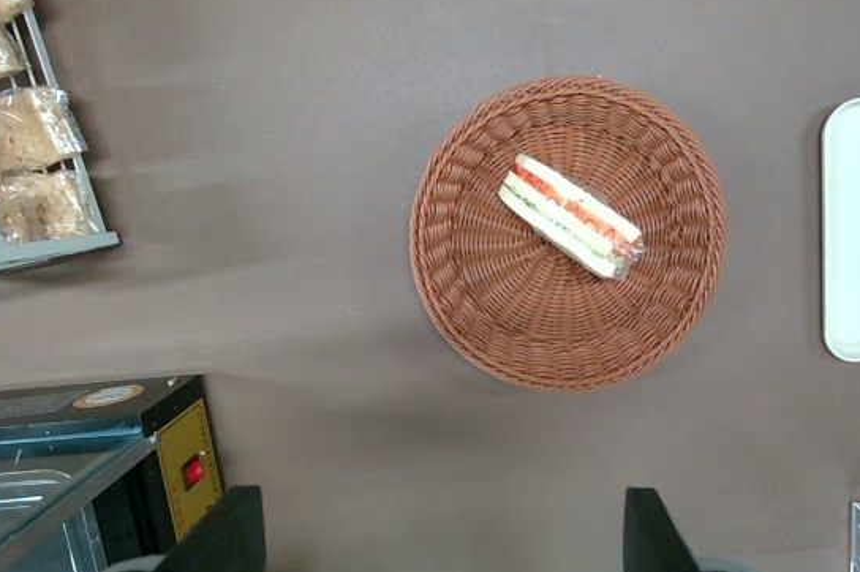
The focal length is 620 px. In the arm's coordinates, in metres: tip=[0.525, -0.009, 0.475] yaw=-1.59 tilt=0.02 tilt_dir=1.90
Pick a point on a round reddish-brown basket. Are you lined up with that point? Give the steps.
Round reddish-brown basket: pixel (460, 310)
Where the gripper would land: (489, 273)
Error right in the picture: about -0.028 m
Error up in the picture: about -0.035 m
Picture right, in the arm's axes = (cos(yaw), sin(yaw)) = (cos(-1.59), sin(-1.59)) = (-0.019, -1.000)
Picture up, in the arm's axes = (-sin(yaw), cos(yaw)) = (1.000, -0.019)
Move = error right * picture right + error up * picture up = -0.028 * (-0.019, -1.000) + (-0.035) * (1.000, -0.019) = (-0.034, 0.029) m
Target = tip + move = (0.525, -0.009) + (-0.034, 0.029) = (0.491, 0.020) m
Distance to move = sqrt((-0.034)^2 + 0.029^2) = 0.045 m
Lined up (within 0.02 m)? 0.045 >= 0.02, so no
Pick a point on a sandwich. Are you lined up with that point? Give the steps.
Sandwich: pixel (571, 218)
Where the gripper would land: (489, 273)
Error right in the picture: about 0.072 m
Error up in the picture: about 0.057 m
Picture right, in the arm's axes = (cos(yaw), sin(yaw)) = (cos(-1.59), sin(-1.59)) = (-0.019, -1.000)
Picture up, in the arm's axes = (-sin(yaw), cos(yaw)) = (1.000, -0.019)
Move = error right * picture right + error up * picture up = 0.072 * (-0.019, -1.000) + 0.057 * (1.000, -0.019) = (0.056, -0.073) m
Target = tip + move = (0.525, -0.009) + (0.056, -0.073) = (0.581, -0.082) m
Distance to move = sqrt(0.056^2 + (-0.073)^2) = 0.092 m
Lined up (within 0.02 m)? 0.092 >= 0.02, so no
